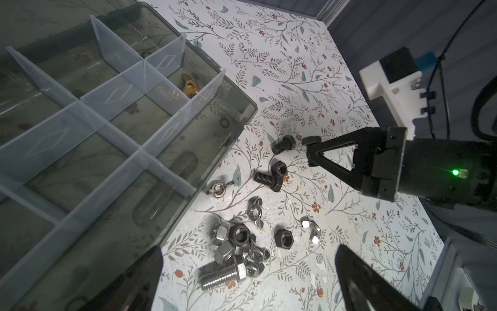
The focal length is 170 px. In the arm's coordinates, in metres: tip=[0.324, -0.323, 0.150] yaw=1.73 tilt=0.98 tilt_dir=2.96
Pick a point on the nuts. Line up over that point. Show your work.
Nuts: at (223, 234)
Going straight down, the gripper lands at: (197, 247)
Offset right in the picture: about 0.023 m
Offset up in the picture: about 0.012 m
Picture right, in the arm's axes = (cos(yaw), sin(yaw)) = (cos(1.73), sin(1.73)) = (-0.159, 0.987)
Picture up, in the arm's axes = (-sin(yaw), cos(yaw)) = (-0.987, -0.159)
Move = offset right * picture right + offset up * picture up = 0.023 * (-0.159, 0.987) + 0.012 * (-0.987, -0.159) = (-0.016, 0.021) m
Goal = tip + move = (0.324, -0.323) + (-0.016, 0.021) = (0.308, -0.302) m
Distance to move = sqrt((-0.016)^2 + 0.021^2) = 0.026 m
Lined up before moving (within 0.02 m)? 0.026 >= 0.02, so no
